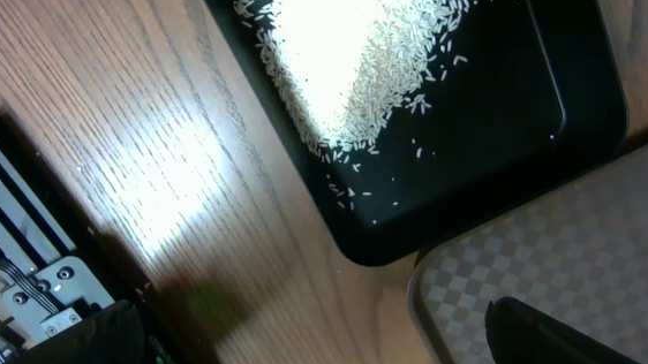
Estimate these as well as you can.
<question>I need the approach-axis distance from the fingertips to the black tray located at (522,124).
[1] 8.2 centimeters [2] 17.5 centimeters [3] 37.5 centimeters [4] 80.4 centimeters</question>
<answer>2</answer>
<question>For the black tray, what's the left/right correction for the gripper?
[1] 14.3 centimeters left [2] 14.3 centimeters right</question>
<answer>2</answer>
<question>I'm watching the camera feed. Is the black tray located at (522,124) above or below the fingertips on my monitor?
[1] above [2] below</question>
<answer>1</answer>
